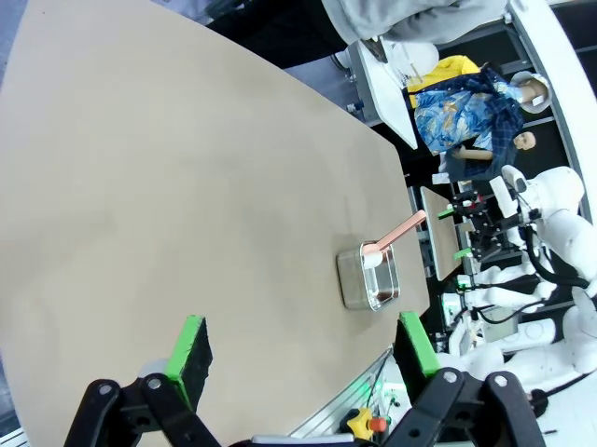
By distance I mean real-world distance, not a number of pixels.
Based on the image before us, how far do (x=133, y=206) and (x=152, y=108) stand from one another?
11.9 cm

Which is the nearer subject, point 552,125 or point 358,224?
point 358,224

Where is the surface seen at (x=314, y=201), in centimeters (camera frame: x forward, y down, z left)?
(59.2, -4.7, -3.1)

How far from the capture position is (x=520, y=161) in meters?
4.03

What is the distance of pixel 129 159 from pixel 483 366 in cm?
97.9

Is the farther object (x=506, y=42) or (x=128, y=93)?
(x=506, y=42)

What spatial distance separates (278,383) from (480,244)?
487 millimetres

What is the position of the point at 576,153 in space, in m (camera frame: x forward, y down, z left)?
(3.276, -0.992, -3.671)

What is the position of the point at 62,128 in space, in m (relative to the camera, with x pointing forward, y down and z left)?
(0.245, -0.091, 0.211)

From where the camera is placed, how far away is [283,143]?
0.55 meters

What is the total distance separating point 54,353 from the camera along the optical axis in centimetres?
20.3

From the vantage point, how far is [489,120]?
1.61 meters

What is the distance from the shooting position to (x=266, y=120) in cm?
51.9

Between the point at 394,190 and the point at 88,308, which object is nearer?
the point at 88,308

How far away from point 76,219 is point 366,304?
46.6 centimetres

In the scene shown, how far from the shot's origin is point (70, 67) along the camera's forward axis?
9.96 inches

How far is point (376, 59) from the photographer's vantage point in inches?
55.02

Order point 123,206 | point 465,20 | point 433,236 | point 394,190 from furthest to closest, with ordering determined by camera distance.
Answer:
point 433,236 → point 394,190 → point 465,20 → point 123,206

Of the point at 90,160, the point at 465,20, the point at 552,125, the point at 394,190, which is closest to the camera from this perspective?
the point at 90,160

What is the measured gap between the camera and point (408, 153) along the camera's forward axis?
1.98 meters

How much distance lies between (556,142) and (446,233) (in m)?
3.17

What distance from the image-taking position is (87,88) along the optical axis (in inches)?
10.62

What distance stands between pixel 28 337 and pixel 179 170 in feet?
0.77
